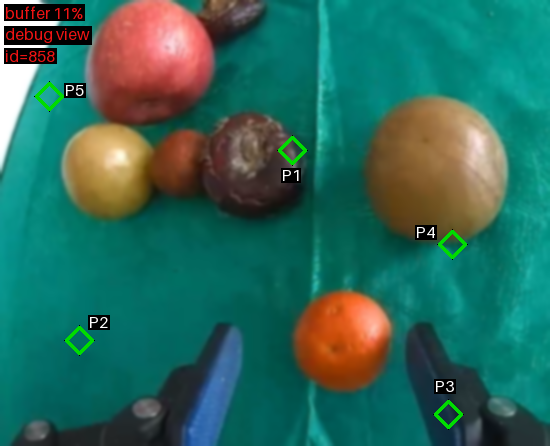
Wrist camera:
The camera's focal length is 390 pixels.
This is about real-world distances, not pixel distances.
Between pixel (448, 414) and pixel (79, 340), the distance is 201 mm.
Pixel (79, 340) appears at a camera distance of 201 mm.
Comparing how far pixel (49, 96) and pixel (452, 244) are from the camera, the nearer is pixel (452, 244).
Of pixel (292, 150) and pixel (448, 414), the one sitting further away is pixel (292, 150).
